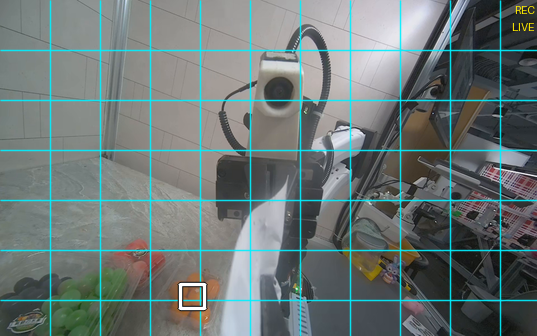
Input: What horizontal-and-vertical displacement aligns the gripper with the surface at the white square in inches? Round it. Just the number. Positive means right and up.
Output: [-5, -9]
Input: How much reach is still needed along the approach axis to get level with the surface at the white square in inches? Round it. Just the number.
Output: 6
